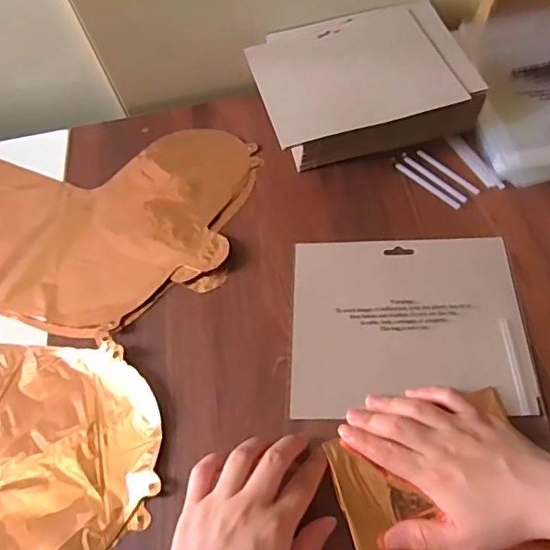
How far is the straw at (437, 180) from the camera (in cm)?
54.0
